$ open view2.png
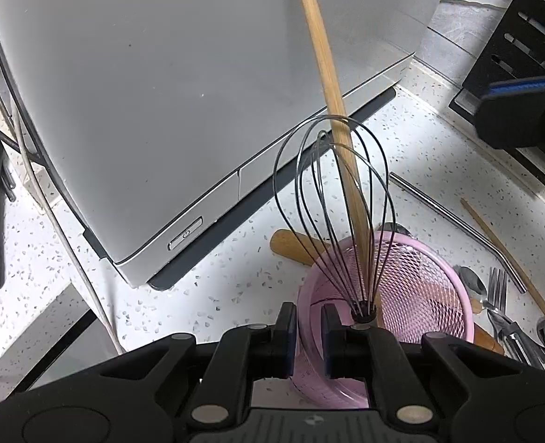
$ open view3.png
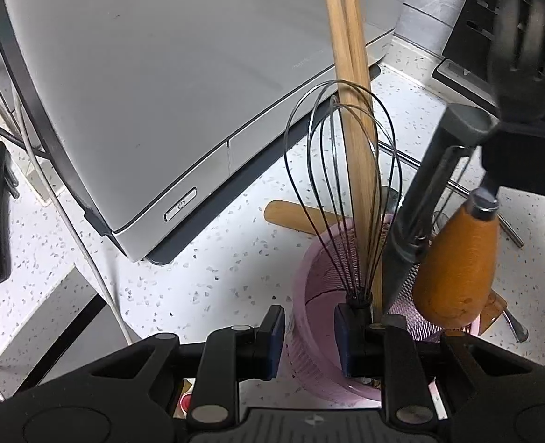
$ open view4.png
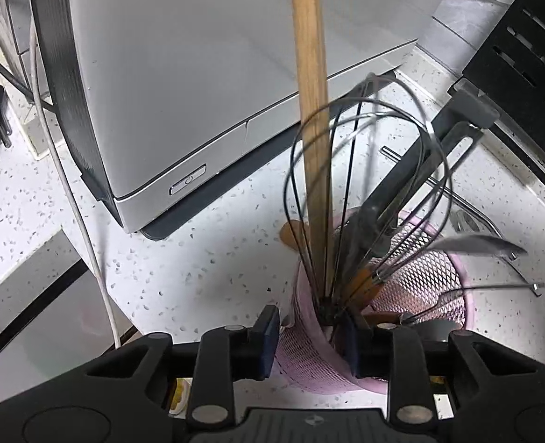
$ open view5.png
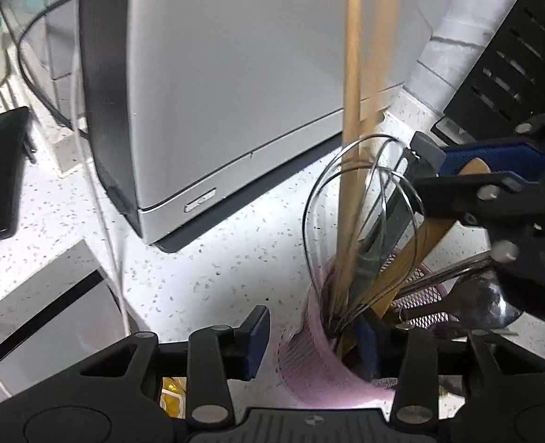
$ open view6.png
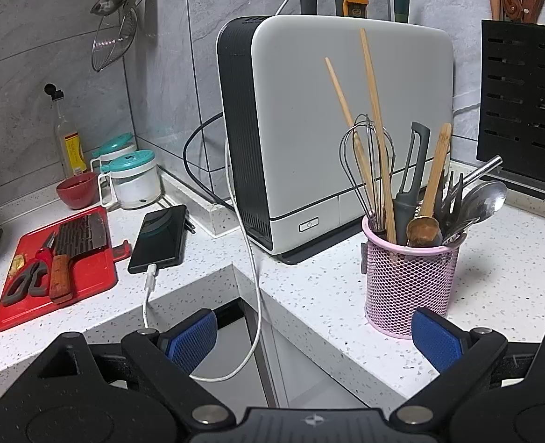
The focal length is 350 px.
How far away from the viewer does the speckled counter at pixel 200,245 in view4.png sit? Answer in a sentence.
The speckled counter at pixel 200,245 in view4.png appears at a camera distance of 9.5 in.
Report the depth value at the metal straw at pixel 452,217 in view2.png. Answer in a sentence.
Measured from the camera, the metal straw at pixel 452,217 in view2.png is 11.7 in away.
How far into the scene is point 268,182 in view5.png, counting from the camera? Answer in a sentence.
The camera sees point 268,182 in view5.png at a depth of 13.1 in.
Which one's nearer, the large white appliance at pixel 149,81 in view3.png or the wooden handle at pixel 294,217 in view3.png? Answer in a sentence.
Looking at the large white appliance at pixel 149,81 in view3.png and the wooden handle at pixel 294,217 in view3.png, the camera sits closer to the large white appliance.
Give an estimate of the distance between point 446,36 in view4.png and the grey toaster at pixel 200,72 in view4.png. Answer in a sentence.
From point 446,36 in view4.png to the grey toaster at pixel 200,72 in view4.png it is 13.5 in.
